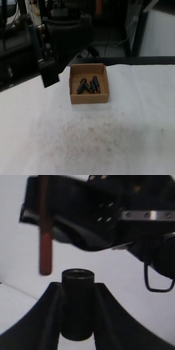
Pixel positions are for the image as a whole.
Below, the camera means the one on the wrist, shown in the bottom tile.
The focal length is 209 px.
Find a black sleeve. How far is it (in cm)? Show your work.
Position in the image: (77, 306)
Endpoints: (78, 340), (78, 268)
Apparent size = 340 - 268 = 72 px
Physical size ~ 3.5 cm
Distance = focal length * physical size / apparent size = 209 * 3.5 / 72 = 10.2 cm
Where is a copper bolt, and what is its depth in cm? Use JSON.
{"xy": [45, 218], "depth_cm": 12.6}
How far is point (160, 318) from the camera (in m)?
0.68
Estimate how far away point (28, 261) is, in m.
0.79
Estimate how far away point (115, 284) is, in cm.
70.5
